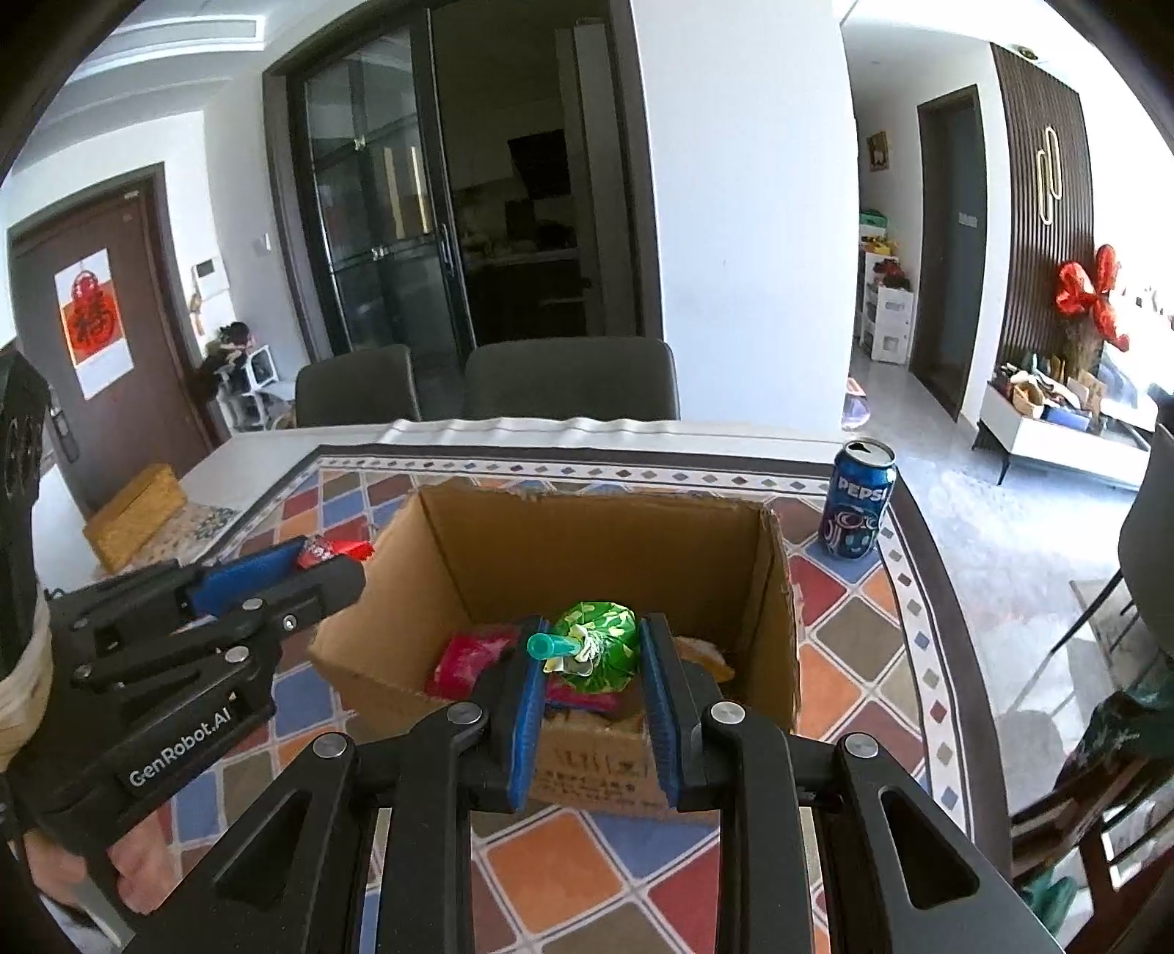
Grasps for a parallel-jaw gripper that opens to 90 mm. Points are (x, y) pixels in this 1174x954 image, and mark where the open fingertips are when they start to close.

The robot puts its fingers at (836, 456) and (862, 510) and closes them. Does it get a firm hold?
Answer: Yes

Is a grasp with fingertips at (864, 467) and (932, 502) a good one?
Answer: No

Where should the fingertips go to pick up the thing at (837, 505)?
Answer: [[822, 469], [902, 494]]

